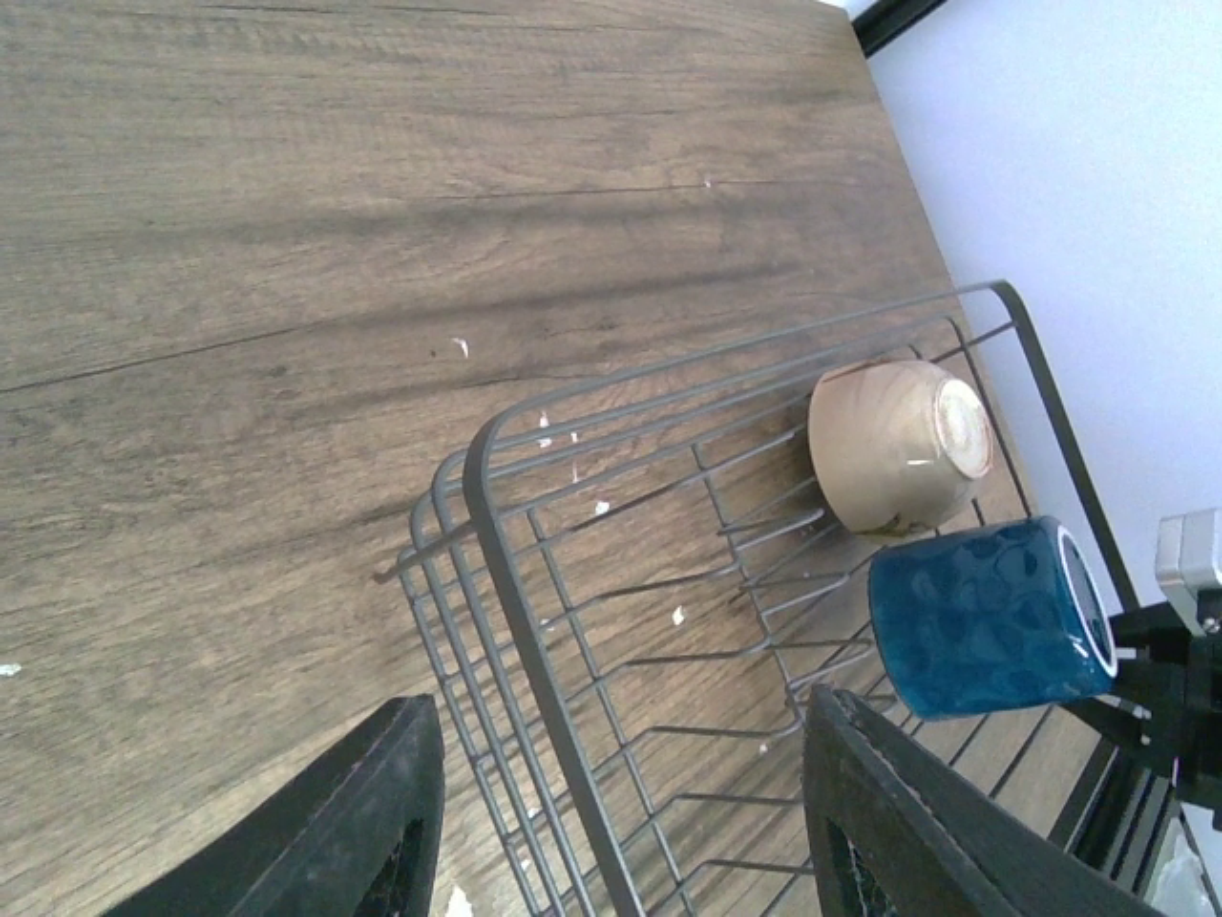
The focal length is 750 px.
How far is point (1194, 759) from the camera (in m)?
0.33
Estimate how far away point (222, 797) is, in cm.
23.0
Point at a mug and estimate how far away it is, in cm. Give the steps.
Pixel: (990, 619)
Edges: (972, 529), (1008, 707)
Apparent size = sqrt((1008 - 972)^2 + (707 - 529)^2) = 182 px
True size: about 8.2 cm
Distance = focal length * true size / apparent size = 750 * 8.2 / 182 = 33.8 cm
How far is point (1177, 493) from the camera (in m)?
0.64
